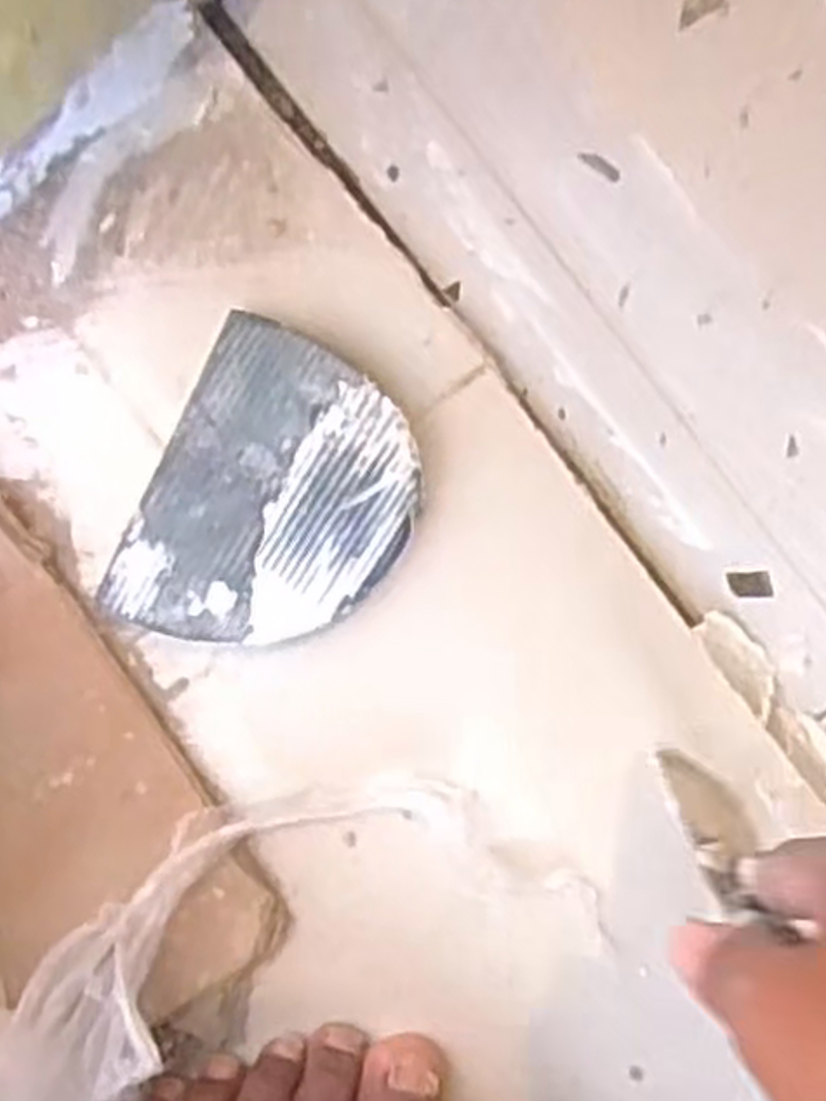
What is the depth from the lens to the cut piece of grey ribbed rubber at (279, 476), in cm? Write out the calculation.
Edges: (320, 342), (177, 639)
Physical span across the line of sight ≈ 10.7 cm
Span in pixels = √((320 − 177)² + (639 − 342)²) = 330 px
Focal length ≈ 1250 px
Depth = focal length × physical span / span in pixels = 1250 × 10.7 / 330 = 40.5 cm
